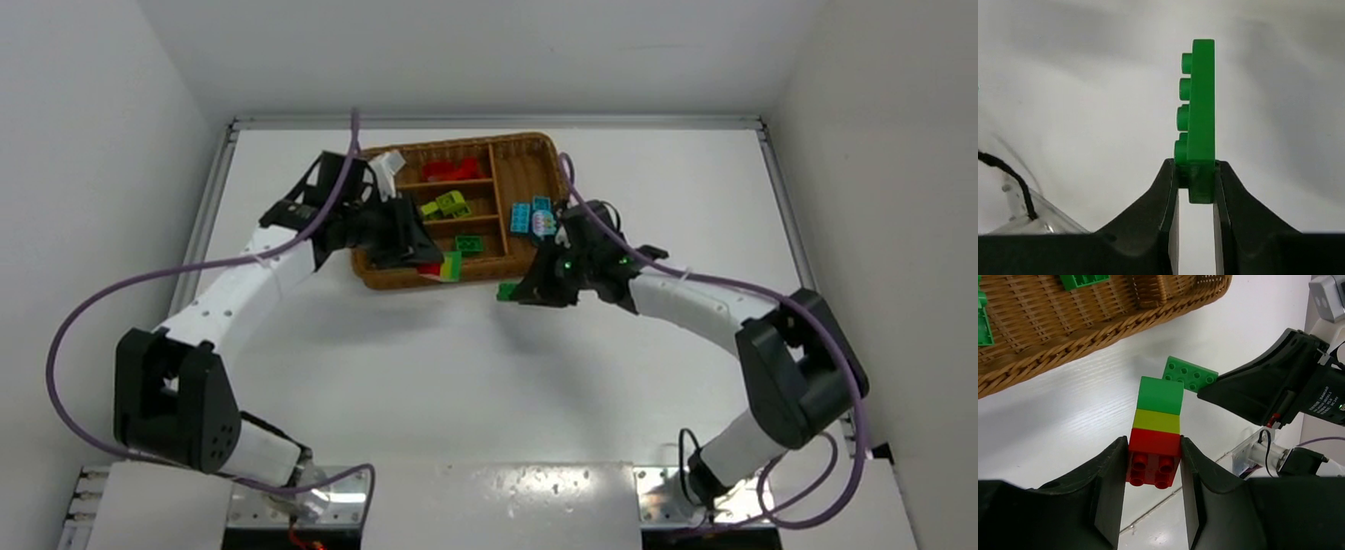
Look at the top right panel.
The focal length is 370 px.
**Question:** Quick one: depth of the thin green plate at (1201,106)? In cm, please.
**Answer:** The thin green plate at (1201,106) sits about 13.6 cm away.

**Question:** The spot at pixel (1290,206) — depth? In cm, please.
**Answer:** It's roughly 23.7 cm from the lens.

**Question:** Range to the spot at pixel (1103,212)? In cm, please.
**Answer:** I'd estimate 42.3 cm.

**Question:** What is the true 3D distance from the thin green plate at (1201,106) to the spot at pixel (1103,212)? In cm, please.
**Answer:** Looks like 31.3 cm.

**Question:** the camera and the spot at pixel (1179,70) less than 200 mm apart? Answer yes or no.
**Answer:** No.

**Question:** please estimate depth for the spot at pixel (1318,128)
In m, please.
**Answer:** The depth is 0.203 m.

